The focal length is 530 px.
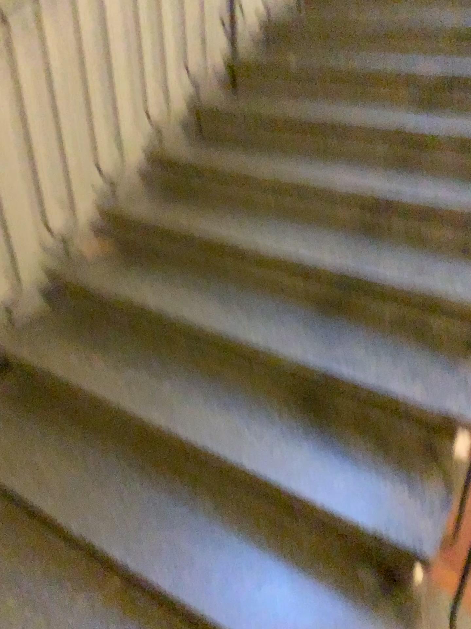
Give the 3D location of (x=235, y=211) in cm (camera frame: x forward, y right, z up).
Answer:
(207, 0, 38)

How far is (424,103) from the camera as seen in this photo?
6.86 feet

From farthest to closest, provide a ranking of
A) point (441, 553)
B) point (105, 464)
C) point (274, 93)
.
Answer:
point (274, 93)
point (105, 464)
point (441, 553)

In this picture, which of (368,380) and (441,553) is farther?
(368,380)

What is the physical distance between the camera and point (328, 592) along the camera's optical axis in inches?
48.7

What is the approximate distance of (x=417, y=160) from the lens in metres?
1.90

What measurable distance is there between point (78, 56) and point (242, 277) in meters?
1.18

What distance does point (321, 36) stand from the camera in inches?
104

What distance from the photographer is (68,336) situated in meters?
1.91

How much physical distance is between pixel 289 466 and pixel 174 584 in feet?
1.30

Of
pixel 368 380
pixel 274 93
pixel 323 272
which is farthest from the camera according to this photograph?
pixel 274 93

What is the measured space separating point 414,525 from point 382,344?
20.4 inches

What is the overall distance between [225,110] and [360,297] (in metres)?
1.34

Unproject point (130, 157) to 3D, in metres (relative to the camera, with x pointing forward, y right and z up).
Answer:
(2.55, -0.51, 0.73)

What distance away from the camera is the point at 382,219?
6.11 feet

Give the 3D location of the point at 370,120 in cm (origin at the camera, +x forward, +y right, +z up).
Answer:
(208, 54, 74)

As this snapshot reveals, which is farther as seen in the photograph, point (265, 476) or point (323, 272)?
point (323, 272)

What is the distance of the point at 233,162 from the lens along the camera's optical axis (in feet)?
7.17

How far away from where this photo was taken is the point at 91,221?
8.09ft

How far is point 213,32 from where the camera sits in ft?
9.02

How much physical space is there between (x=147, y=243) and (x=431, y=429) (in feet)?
4.32

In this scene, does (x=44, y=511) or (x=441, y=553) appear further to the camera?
(x=44, y=511)

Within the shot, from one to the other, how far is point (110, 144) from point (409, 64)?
1365 mm
